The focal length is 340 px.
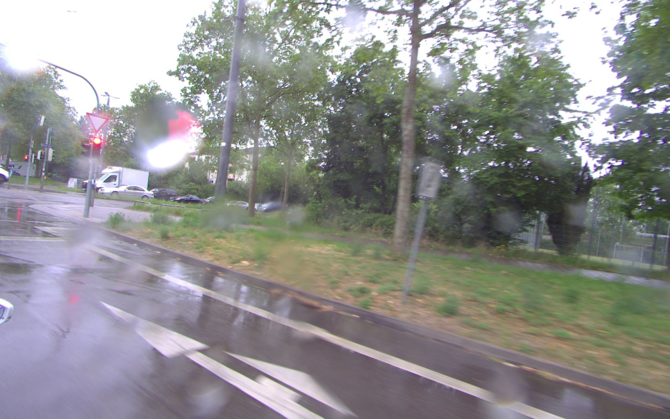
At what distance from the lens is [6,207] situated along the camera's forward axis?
46.1ft

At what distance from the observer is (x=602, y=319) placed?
5.83 meters

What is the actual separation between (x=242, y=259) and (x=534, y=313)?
6.13 meters

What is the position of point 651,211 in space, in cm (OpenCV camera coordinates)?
(1298, -28, 1417)

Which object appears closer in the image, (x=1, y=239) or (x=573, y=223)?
(x=1, y=239)

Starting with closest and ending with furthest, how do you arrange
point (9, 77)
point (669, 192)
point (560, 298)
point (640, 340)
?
point (640, 340)
point (560, 298)
point (669, 192)
point (9, 77)

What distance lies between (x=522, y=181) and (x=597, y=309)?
9168mm

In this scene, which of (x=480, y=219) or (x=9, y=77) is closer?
(x=480, y=219)

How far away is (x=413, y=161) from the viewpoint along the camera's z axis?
8674 mm

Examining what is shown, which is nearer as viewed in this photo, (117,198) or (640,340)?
(640,340)

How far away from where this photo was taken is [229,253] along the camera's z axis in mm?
8532

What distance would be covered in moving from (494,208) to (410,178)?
24.3ft

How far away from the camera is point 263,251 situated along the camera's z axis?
27.7ft

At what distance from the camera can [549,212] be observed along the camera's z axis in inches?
566

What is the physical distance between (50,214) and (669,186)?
22044 mm

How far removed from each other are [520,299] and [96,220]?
1456 cm

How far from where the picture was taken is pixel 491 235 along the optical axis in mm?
15648

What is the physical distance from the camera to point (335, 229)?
1856 cm

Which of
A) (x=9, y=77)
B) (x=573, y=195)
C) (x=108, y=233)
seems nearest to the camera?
(x=108, y=233)

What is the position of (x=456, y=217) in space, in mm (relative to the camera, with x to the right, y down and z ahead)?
(5427, -74, 15560)

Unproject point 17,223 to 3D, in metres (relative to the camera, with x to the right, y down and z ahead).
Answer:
(-9.43, 0.13, 10.18)

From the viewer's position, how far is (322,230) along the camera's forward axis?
16804 mm

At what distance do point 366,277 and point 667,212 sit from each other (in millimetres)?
12607
